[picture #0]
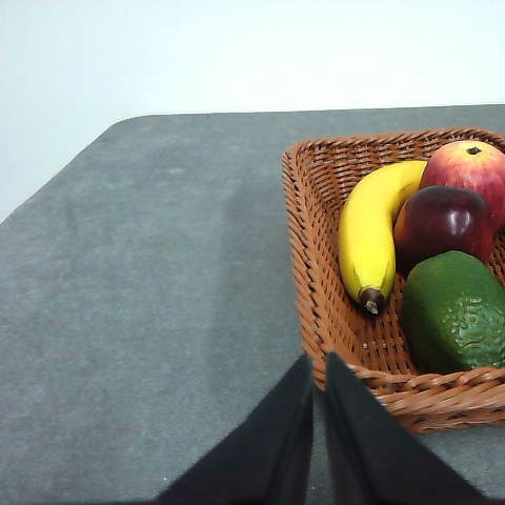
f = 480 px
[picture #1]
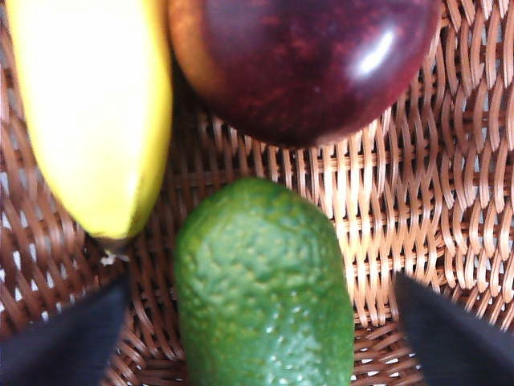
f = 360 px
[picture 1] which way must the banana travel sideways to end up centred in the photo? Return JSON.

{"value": "right"}

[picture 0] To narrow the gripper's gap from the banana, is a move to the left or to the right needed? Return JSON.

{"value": "right"}

